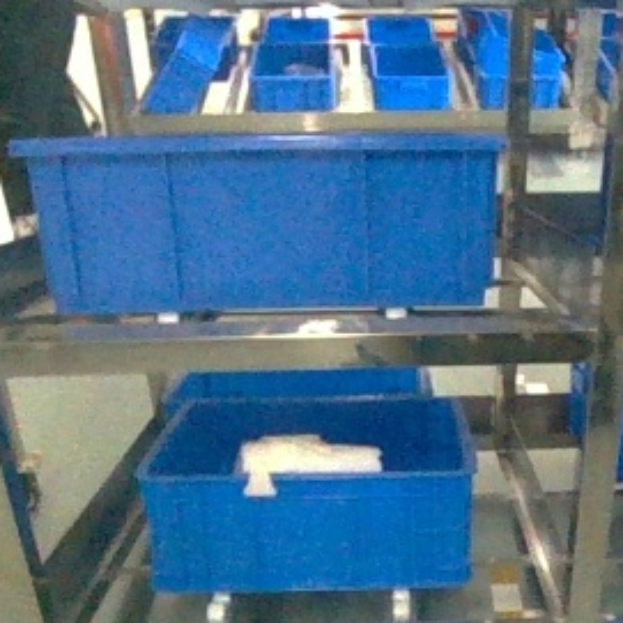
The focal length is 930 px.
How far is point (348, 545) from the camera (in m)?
1.199
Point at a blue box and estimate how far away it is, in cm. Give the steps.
Pixel: (382, 532)
Edges: (143, 497), (470, 493)
Apparent span = sqrt((470 - 143)^2 + (497 - 493)^2) = 327 px
Physical span ≈ 40.9 cm
Distance from the camera = focal length * physical span / apparent span = 930 * 40.9 / 327 = 116.3 cm
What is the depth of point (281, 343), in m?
0.918
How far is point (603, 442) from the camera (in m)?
1.008
